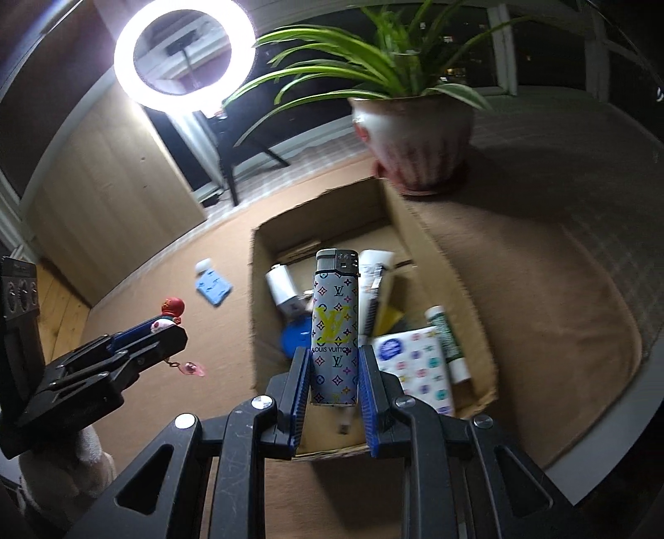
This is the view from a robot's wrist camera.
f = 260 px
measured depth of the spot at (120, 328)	42 centimeters
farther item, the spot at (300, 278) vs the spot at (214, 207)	The spot at (214, 207)
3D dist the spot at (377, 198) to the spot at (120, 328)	58 centimeters
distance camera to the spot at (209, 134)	47 centimeters
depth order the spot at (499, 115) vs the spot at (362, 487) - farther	The spot at (499, 115)
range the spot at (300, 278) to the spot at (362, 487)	24 centimeters
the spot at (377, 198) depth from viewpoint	30 centimeters
